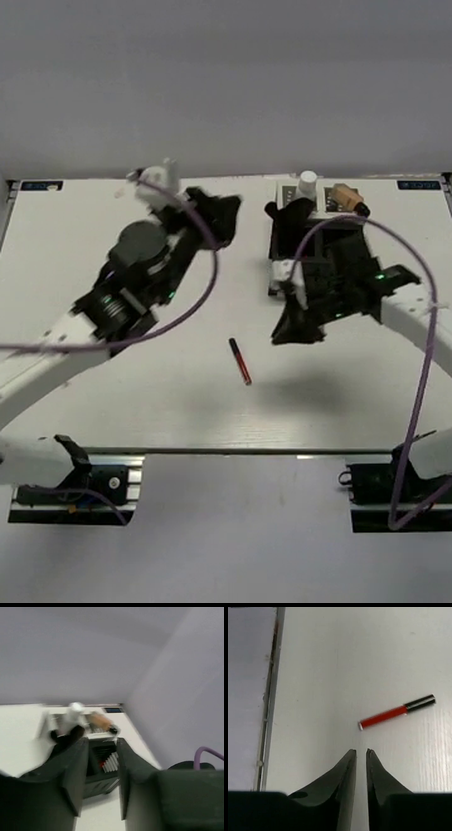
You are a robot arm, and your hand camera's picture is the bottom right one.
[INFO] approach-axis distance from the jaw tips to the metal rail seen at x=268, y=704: 0.152 metres
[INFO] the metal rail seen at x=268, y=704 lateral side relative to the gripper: left
